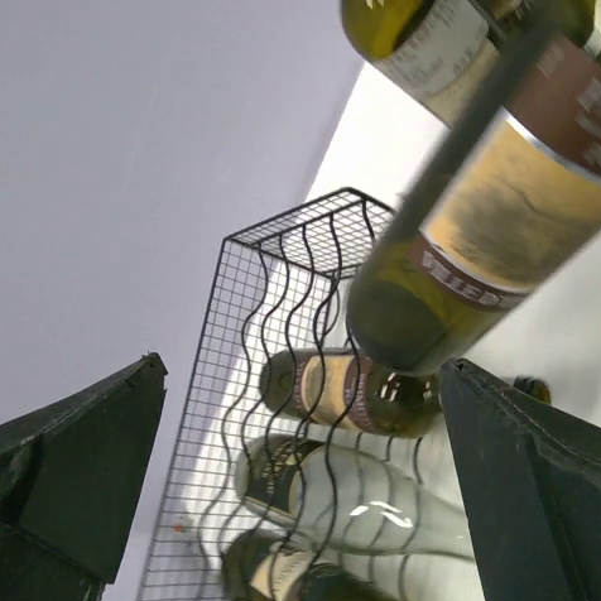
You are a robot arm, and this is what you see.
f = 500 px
Project the fingertip-to-wine bottle at (x=264, y=573) vector onto the approach axis: how long is it? I need it in centimetres. Leave out the unit.
1.4

teleop check: sideways distance from claw to the wine bottle at (x=264, y=573)? I need it in centimetres. Leave out the unit. Positive means left.
4.5

